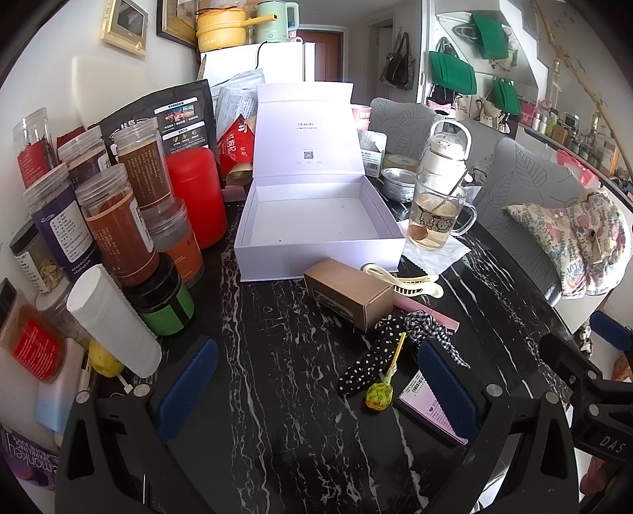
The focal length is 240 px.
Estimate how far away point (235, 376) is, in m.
0.226
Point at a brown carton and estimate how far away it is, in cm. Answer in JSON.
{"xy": [361, 299], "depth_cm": 22.6}
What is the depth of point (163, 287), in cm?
21.9
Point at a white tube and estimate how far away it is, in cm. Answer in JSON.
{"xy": [108, 314], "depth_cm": 15.7}
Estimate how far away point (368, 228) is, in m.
0.412
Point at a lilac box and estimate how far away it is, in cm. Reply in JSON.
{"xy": [313, 207], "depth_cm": 46.0}
